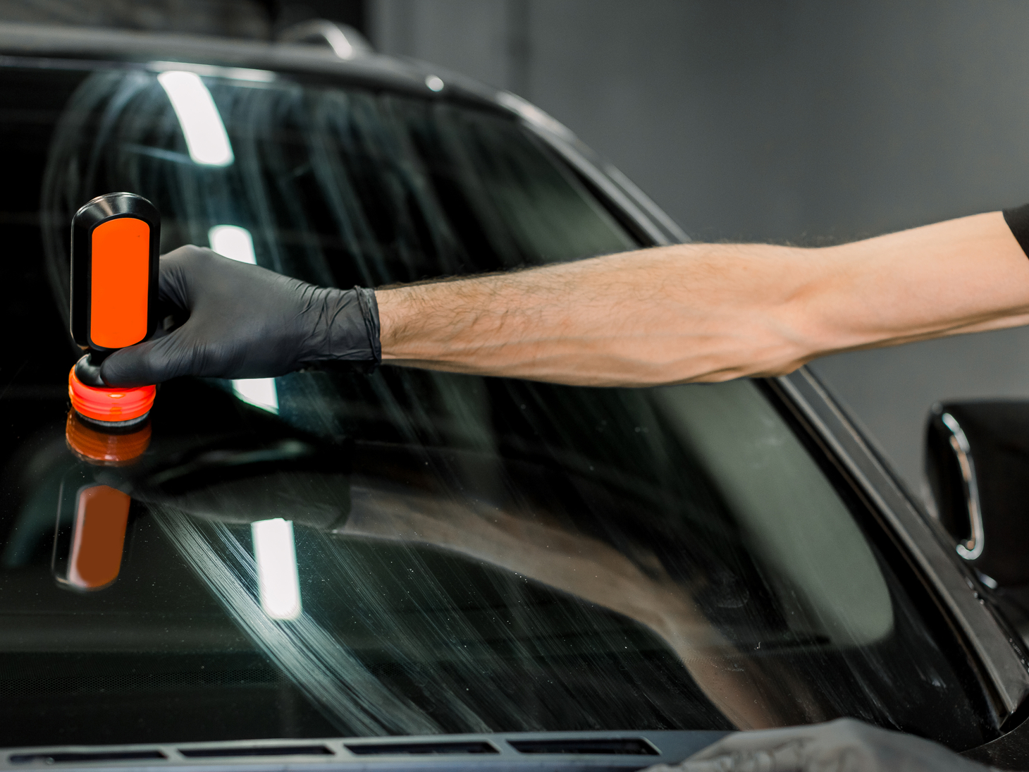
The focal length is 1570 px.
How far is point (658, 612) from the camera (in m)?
0.96
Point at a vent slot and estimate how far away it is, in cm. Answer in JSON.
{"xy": [259, 751], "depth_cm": 79.7}
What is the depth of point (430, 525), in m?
0.98
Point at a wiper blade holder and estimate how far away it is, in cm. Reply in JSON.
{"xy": [312, 759], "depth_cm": 79.1}
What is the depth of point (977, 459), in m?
1.20
